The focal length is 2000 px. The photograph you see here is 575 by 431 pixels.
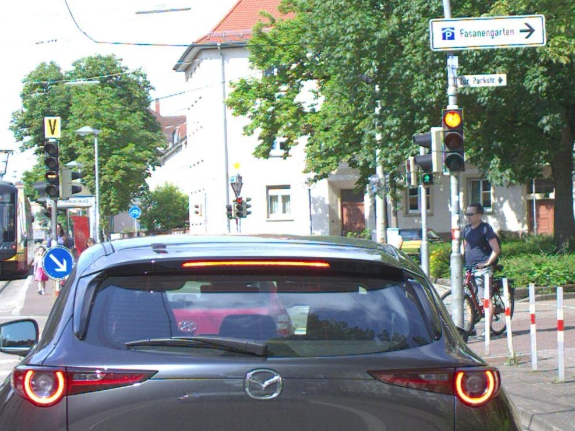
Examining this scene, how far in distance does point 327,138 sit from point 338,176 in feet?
4.74

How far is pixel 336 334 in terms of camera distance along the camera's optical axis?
21.8 ft

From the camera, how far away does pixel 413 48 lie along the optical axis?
46.9m

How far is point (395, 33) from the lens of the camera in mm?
45073

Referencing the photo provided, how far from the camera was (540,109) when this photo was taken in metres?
47.7

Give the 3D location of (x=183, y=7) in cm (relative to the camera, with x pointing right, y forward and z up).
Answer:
(-314, 6062, 628)

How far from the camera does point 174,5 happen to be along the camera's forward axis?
60.6m

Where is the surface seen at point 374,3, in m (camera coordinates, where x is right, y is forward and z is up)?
(2.02, 46.66, 4.89)

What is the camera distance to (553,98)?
49795 mm

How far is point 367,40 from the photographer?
4626cm

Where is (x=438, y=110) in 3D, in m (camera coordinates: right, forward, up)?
(3.49, 46.34, 2.41)

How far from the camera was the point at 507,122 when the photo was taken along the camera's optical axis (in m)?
45.9

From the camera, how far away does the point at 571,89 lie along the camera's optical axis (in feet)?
147

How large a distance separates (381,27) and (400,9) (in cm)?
252
